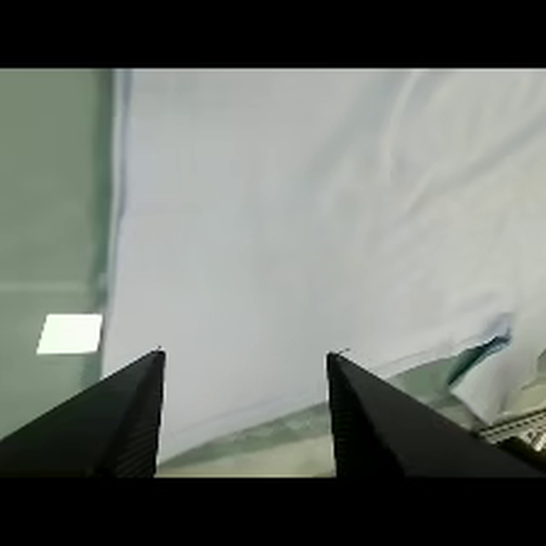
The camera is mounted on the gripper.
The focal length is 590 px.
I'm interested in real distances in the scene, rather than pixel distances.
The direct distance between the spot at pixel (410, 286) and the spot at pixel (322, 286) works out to ten centimetres.
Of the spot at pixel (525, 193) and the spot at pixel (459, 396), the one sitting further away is the spot at pixel (459, 396).
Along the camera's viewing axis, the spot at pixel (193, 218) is twenty-eight centimetres out.
